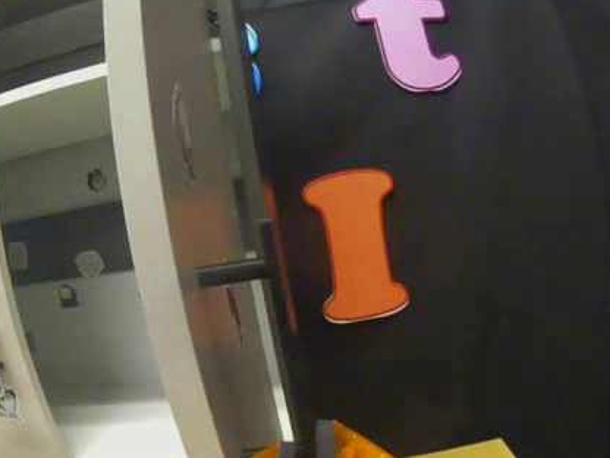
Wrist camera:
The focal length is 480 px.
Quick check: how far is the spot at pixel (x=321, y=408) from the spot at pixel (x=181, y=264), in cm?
It's about 82.0 cm.
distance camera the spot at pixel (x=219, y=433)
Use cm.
17.1 cm or so.
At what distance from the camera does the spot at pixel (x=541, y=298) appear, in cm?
Depth: 88.7 cm.
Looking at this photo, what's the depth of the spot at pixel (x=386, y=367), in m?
0.887 m, roughly.
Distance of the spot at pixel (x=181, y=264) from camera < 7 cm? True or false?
False
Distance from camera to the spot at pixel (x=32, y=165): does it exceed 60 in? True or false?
False
